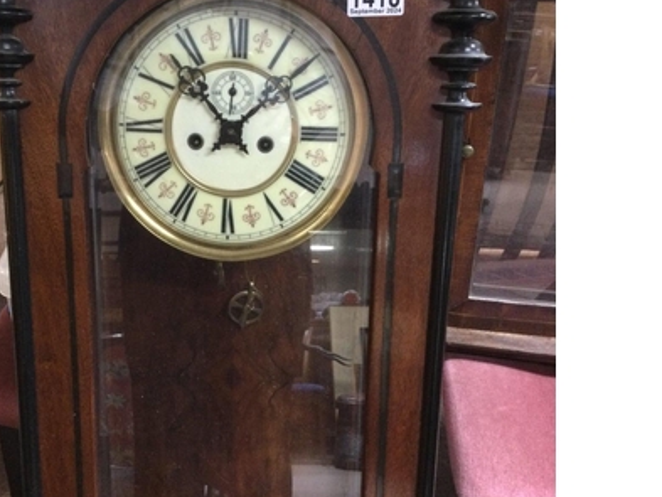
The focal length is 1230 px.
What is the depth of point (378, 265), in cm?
90.7
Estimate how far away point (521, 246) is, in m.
1.195
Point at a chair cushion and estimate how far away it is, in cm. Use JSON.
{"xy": [502, 445], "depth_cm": 107.4}
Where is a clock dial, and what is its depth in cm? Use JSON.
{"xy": [233, 122], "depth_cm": 87.3}
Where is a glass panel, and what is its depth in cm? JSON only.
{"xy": [521, 169], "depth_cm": 116.9}
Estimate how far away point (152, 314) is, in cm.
93.1
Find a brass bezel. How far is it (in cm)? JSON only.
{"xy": [113, 96], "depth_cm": 87.5}
